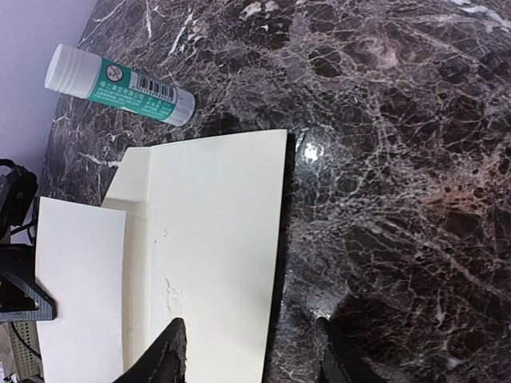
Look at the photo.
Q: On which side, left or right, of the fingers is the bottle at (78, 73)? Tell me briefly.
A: Left!
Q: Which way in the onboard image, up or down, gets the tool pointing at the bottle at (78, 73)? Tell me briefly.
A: Direction: up.
